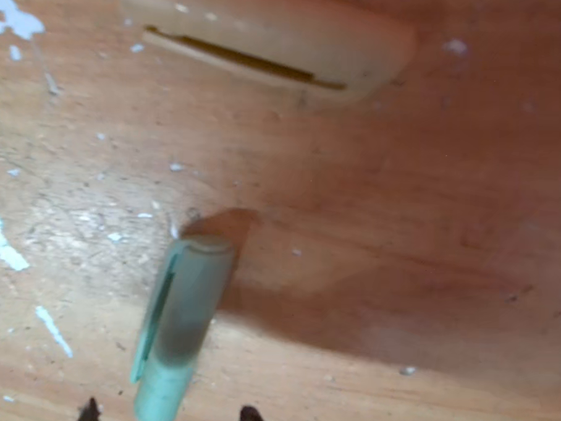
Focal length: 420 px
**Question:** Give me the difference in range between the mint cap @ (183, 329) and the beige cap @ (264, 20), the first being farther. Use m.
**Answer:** 0.023 m.

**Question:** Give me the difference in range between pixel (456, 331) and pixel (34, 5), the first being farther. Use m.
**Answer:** 0.029 m.

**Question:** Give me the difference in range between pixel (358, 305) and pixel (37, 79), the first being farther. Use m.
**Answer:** 0.021 m.

